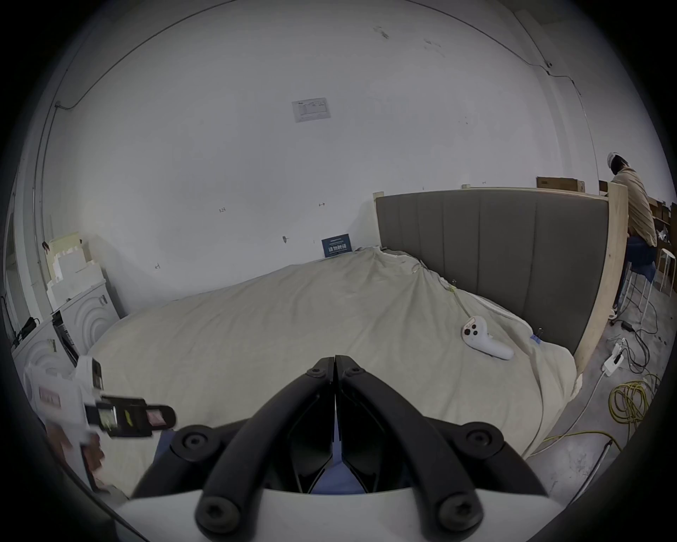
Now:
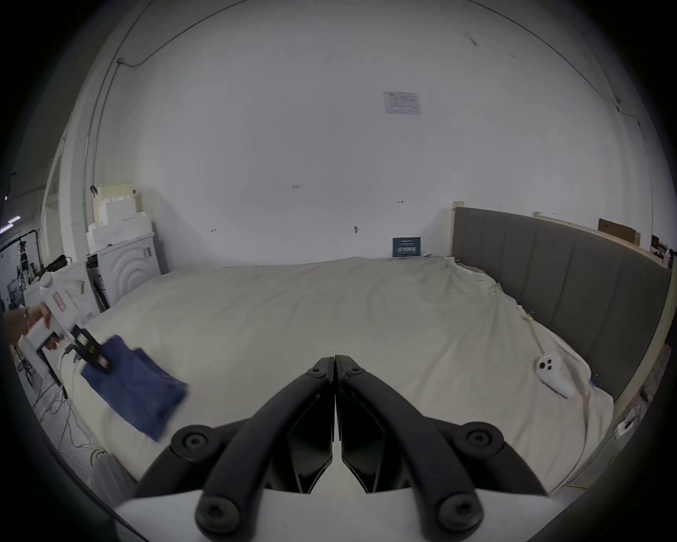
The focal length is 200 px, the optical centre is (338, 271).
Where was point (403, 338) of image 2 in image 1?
[322, 331]
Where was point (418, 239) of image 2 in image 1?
[346, 236]
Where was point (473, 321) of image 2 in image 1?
[392, 302]
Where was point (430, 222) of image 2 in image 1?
[355, 217]
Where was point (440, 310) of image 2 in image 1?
[360, 299]
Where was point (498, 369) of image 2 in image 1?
[416, 343]
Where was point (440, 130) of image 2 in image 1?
[351, 127]
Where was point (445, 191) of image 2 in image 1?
[364, 184]
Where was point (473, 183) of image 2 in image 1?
[391, 171]
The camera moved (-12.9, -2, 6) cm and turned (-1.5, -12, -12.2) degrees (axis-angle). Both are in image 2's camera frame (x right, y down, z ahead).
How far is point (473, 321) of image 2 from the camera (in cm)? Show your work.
Same point in image 1: (392, 302)
Lens distortion: too large to triangulate
Depth by eye ≈ 47.5 cm
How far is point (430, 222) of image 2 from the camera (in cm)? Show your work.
Same point in image 1: (355, 217)
Lens distortion: too large to triangulate
Depth by eye ≈ 112.1 cm
